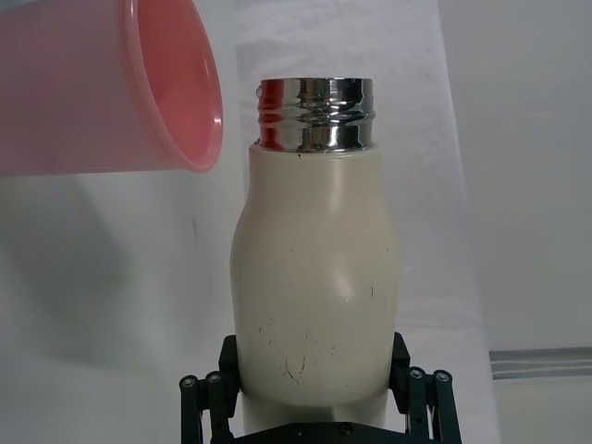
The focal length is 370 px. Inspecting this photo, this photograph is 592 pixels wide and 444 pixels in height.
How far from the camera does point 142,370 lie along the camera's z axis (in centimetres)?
22.2

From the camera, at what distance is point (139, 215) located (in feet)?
0.774

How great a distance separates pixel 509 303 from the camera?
0.712 m

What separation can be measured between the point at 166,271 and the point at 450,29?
828 mm

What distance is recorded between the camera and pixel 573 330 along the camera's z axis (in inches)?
27.32

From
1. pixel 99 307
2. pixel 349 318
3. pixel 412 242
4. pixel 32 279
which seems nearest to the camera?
pixel 349 318

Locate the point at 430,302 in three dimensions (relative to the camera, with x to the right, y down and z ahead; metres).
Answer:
(0.180, 0.102, 0.497)

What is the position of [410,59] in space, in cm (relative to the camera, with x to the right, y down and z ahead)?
(16.8, -25.5, 54.7)

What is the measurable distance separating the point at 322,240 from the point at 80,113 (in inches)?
3.20

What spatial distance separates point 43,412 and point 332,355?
0.125 m

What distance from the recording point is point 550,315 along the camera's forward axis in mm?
701

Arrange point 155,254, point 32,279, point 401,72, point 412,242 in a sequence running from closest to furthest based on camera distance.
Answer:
point 32,279 → point 155,254 → point 412,242 → point 401,72

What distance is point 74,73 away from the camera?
0.324 ft

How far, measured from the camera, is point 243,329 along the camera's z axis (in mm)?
139

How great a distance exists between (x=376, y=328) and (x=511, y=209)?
73.5 centimetres

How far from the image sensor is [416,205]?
0.517m

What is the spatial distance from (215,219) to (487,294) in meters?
0.593

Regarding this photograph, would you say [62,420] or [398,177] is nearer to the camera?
[62,420]

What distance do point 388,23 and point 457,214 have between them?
31.1cm

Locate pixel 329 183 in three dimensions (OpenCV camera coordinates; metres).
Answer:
(0.010, -0.014, 0.115)

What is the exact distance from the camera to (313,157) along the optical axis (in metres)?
0.113

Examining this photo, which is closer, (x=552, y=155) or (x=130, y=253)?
(x=130, y=253)

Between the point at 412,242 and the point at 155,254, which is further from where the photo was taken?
the point at 412,242
